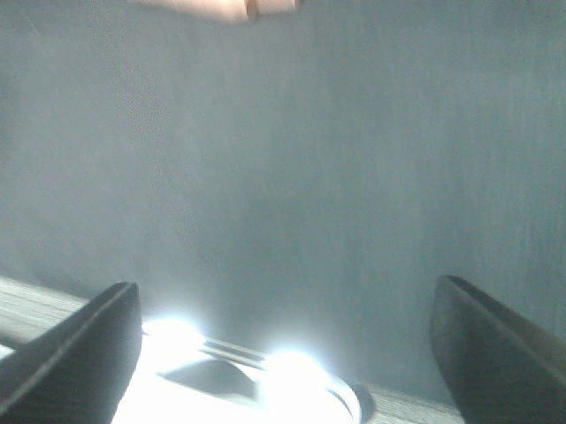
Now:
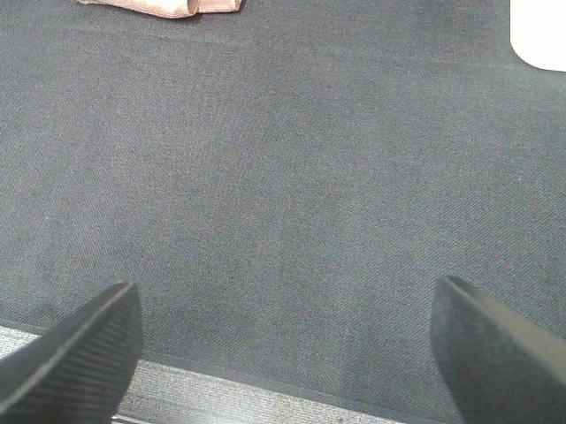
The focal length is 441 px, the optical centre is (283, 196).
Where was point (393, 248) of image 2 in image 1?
[449, 248]
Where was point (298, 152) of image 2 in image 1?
[357, 152]
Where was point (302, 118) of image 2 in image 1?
[361, 117]
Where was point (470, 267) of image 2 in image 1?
[523, 267]
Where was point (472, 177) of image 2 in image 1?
[531, 176]
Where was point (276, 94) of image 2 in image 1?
[334, 92]
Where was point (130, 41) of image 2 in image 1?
[194, 42]
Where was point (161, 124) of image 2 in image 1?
[228, 126]
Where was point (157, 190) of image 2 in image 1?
[229, 191]
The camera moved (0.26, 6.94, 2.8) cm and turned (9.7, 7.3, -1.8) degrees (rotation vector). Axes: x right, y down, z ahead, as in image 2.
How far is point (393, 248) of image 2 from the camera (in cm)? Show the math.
In image 1: (449, 248)
Lens distortion: small
Without the rotation = (449, 248) rotated by (-9.7, -7.3, 1.8) degrees = (389, 327)
Disparity in y = 327 − 248 = 79 px
Pixels from centre = 327 − 196 = 131 px
Depth = (focal length × move down − pixels from centre × move ahead) / disparity = (441 × 6.94 − 131 × 2.8) / 79 = (3060.54 − 366.8) / 79 = 2693.74 / 79 = 34.1 cm
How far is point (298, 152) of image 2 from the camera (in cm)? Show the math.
In image 1: (357, 152)
Lens distortion: small
Without the rotation = (357, 152) rotated by (-9.7, -7.3, 1.8) degrees = (300, 228)
Disparity in y = 228 − 152 = 76 px
Pixels from centre = 228 − 196 = 32 px
Depth = (focal length × move down − pixels from centre × move ahead) / disparity = (441 × 6.94 − 32 × 2.8) / 76 = (3060.54 − 89.6) / 76 = 2970.94 / 76 = 39.1 cm
